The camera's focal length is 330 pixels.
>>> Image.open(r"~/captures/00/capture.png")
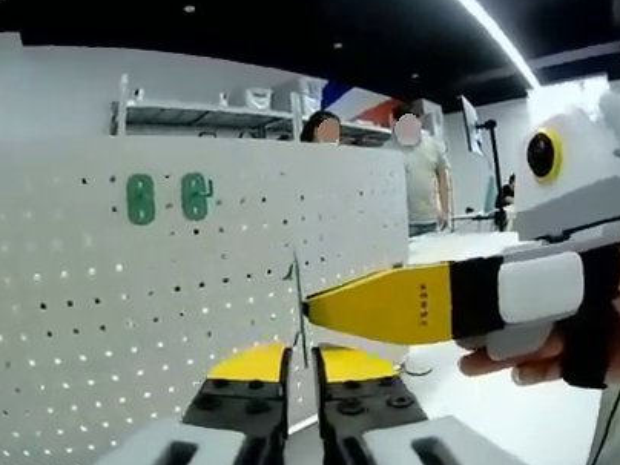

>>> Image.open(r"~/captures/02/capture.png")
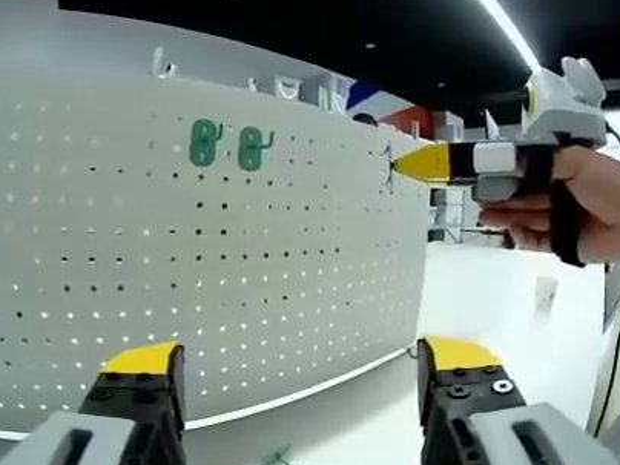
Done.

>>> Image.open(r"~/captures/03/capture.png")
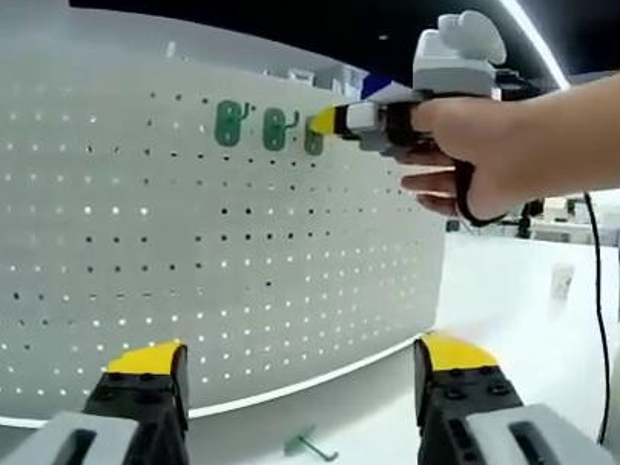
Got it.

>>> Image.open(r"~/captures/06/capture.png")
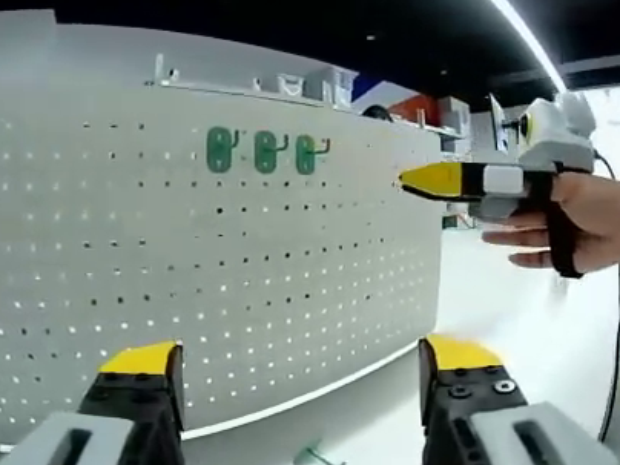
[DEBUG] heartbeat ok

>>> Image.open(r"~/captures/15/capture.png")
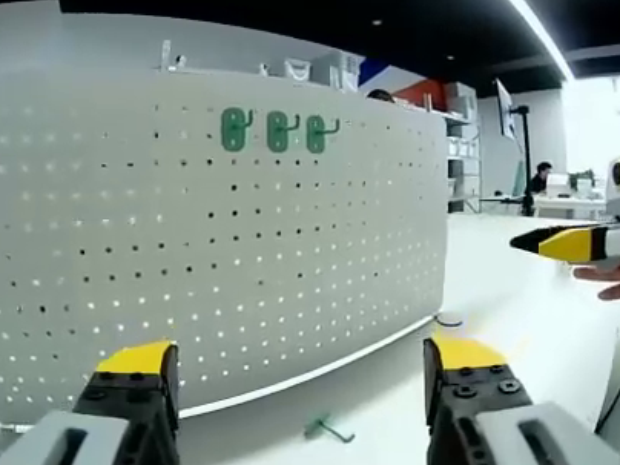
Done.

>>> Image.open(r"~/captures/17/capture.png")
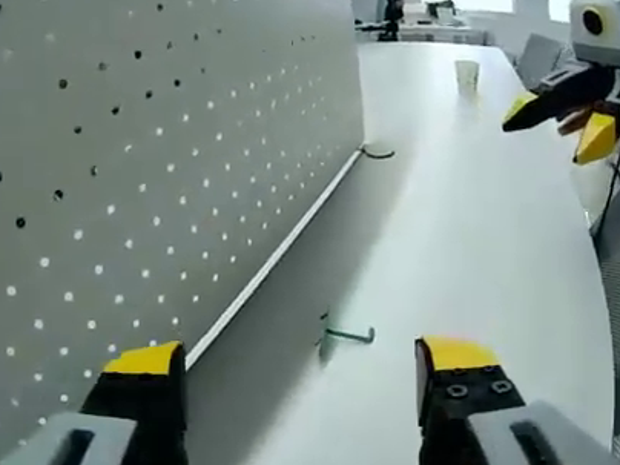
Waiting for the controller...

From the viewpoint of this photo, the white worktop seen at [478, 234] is 13.0 inches away.
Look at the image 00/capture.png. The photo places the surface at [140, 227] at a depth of 10.0 inches.
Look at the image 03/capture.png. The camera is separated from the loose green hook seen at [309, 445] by 11.0 inches.
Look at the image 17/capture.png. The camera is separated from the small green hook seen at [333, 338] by 10.2 inches.
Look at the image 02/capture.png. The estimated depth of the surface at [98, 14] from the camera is 74.2 inches.
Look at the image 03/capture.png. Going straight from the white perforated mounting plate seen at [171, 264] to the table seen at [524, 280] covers 39.2 inches.
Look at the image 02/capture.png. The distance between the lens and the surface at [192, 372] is 12.0 inches.
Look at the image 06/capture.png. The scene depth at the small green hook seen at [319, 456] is 11.1 inches.
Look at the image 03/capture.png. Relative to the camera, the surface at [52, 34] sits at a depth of 64.2 inches.
